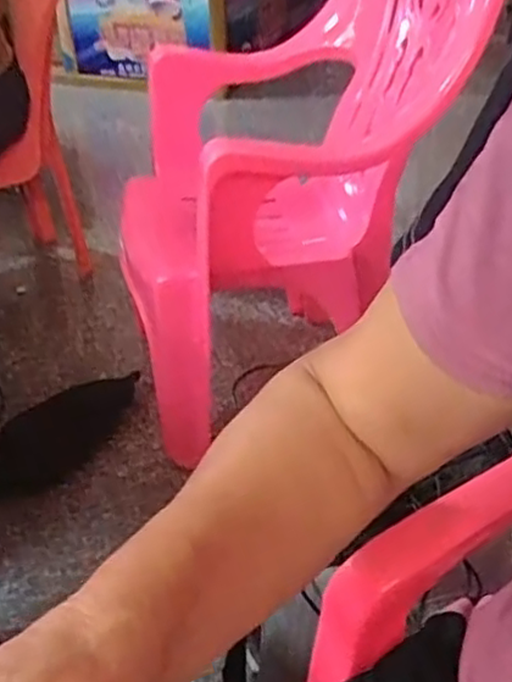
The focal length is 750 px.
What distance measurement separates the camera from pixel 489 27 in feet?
3.01

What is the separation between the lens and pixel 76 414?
1.28 m

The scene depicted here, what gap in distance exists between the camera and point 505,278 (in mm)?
280

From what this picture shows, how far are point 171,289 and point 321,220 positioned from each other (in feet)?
0.80

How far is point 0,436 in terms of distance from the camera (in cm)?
120.7

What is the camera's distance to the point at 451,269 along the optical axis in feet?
0.97

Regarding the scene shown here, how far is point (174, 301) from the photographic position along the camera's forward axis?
1031 millimetres

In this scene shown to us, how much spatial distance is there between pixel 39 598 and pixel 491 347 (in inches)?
33.35

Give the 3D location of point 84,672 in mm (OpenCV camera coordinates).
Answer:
(-47, 90, 195)

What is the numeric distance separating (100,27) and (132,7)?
0.13 m

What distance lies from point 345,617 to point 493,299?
0.22 meters

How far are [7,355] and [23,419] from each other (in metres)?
0.21

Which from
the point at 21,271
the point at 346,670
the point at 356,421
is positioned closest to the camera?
the point at 356,421

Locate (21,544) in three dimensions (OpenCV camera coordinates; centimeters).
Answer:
(-32.5, 28.1, 100.9)

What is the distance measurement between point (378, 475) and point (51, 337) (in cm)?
117.2

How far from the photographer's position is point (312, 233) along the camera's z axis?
108.9 cm

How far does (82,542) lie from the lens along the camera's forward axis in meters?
1.03

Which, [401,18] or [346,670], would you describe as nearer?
[346,670]

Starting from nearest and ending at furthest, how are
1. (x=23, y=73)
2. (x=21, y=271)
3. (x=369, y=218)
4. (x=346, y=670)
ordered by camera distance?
(x=346, y=670) → (x=369, y=218) → (x=23, y=73) → (x=21, y=271)

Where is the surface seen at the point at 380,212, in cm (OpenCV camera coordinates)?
(17.7, -17.8, 109.6)

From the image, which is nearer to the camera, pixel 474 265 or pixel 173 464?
pixel 474 265

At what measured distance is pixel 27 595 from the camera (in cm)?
96.9

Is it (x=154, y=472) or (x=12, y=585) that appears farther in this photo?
(x=154, y=472)
